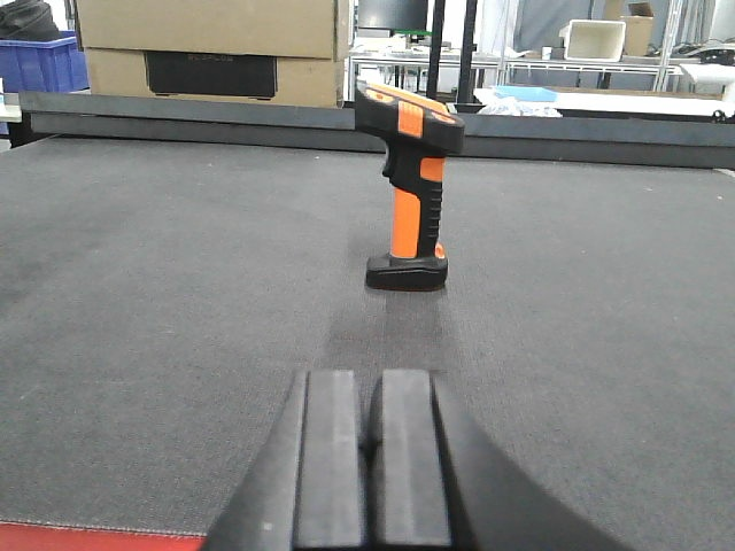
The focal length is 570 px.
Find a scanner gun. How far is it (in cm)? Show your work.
Location: (407, 191)
Endpoints: (398, 289), (411, 93)
Size in the image = √((411 - 398)² + (289 - 93)²) = 196 px
True size ≈ 17.6 cm
Depth = focal length × true size / size in the image = 570 × 17.6 / 196 = 51.2 cm
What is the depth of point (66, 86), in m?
1.83
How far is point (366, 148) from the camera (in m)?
1.10
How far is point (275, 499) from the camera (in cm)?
7.7
